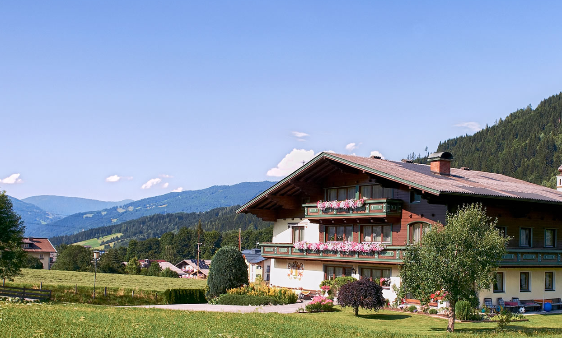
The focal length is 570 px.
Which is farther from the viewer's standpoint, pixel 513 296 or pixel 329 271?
pixel 329 271

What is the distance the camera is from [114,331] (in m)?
15.4

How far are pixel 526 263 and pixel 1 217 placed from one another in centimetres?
3538

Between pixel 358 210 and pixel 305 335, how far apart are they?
21.6m

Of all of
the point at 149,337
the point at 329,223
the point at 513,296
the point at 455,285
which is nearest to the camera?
the point at 149,337

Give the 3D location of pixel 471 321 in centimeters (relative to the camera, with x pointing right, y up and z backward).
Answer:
(996, -797, -2880)

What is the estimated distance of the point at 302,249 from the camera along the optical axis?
143 ft

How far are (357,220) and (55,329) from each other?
28.0 metres

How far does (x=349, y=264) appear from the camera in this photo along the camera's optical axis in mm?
41307

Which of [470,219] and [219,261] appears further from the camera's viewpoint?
[219,261]

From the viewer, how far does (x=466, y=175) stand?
4312cm

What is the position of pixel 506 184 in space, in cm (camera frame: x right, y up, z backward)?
(1712, -120, -4195)

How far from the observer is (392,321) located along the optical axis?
27.9 meters

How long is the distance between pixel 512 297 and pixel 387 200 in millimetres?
10498

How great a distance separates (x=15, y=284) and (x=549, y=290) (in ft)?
145

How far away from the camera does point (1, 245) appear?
1589 inches

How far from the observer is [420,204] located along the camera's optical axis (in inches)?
1414

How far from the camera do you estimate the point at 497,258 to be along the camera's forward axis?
22892 mm

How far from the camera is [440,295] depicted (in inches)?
1026

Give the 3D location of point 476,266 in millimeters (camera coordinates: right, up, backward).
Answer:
(7921, -3967, -22337)

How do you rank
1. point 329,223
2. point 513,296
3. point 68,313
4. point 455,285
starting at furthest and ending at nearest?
point 329,223 > point 513,296 > point 455,285 > point 68,313

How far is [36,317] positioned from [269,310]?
60.6 feet

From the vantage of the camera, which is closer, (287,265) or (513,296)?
(513,296)
